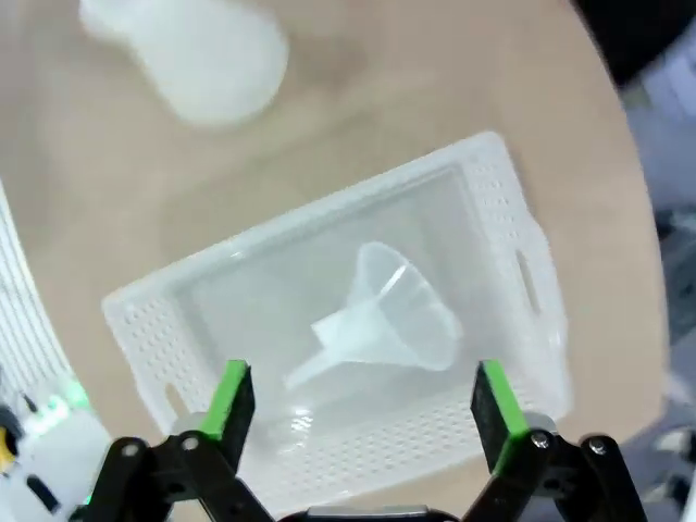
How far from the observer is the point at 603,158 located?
29.1cm

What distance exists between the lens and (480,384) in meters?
0.126

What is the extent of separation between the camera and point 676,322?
791mm

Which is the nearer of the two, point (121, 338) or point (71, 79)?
point (121, 338)

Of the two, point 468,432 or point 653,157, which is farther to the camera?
point 653,157

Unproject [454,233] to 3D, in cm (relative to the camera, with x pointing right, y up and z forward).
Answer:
(8.2, 2.8, 30.5)

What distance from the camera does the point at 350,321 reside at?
318 millimetres

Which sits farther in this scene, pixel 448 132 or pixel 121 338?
pixel 448 132

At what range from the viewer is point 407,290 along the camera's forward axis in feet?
1.030

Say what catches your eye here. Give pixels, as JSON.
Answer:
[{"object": "clear funnel", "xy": [386, 310]}]

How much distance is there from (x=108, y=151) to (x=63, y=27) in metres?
0.166

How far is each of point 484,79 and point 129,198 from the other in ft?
1.029

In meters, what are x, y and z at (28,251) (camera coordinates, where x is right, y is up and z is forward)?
(-0.331, 0.017, 0.309)

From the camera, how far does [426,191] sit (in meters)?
0.299

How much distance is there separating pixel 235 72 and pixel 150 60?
0.085m

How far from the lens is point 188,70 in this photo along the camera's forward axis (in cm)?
28.0

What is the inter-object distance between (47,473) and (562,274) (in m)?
0.634

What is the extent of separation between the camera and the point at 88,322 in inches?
12.63
